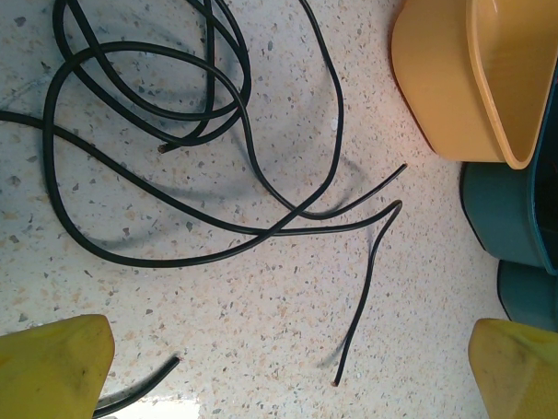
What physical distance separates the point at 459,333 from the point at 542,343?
33.7 cm

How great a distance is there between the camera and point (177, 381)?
16.2 centimetres

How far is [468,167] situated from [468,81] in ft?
0.480

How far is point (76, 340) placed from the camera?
81mm

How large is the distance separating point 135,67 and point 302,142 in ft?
0.320

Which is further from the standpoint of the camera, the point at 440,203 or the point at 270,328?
the point at 440,203

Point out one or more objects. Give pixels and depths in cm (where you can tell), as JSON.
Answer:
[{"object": "orange tub", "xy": [441, 87], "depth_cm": 24.3}, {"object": "table", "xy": [267, 307], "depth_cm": 19.5}, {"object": "black cables", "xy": [303, 215]}]

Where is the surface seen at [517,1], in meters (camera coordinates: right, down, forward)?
(0.253, -0.221, 0.370)

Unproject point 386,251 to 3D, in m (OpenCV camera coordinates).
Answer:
(0.081, 0.032, 0.270)

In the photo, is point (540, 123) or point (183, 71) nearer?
point (183, 71)

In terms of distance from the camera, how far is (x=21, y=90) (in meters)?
0.120

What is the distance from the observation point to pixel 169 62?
154mm

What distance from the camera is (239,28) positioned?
17.7 centimetres

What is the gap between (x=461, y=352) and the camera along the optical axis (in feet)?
1.223

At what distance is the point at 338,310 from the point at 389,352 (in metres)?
0.079

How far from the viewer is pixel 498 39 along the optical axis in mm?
385

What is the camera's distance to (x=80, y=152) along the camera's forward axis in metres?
0.133

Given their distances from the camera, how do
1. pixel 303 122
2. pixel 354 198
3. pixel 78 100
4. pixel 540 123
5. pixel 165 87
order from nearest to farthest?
pixel 78 100 < pixel 165 87 < pixel 303 122 < pixel 354 198 < pixel 540 123
